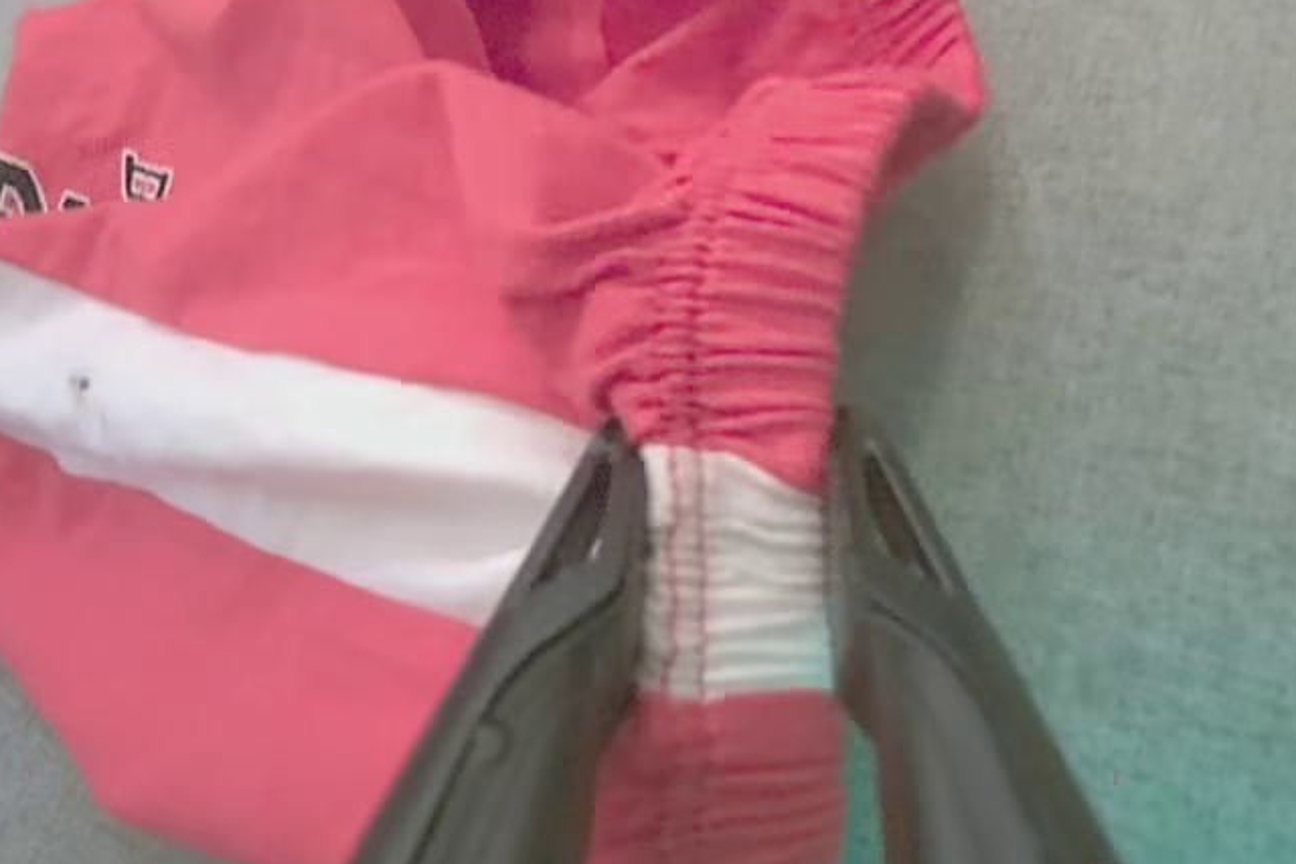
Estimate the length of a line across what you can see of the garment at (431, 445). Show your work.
Actual span ≈ 17.1 cm
Opposite edges: (48, 717), (977, 60)
Span in the image = √((977 − 48)² + (717 − 60)²) = 1138 px
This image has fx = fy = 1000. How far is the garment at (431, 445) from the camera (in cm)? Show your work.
Depth = focal length × actual span ÷ span in the image = 1000 × 17.1 ÷ 1138 = 15.0 cm
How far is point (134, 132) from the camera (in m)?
0.206
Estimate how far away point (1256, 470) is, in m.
0.124
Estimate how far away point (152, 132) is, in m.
0.203
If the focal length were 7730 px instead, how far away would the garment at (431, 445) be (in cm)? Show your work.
Depth = focal length × actual span ÷ span in the image = 7730 × 17.1 ÷ 1138 = 116.2 cm
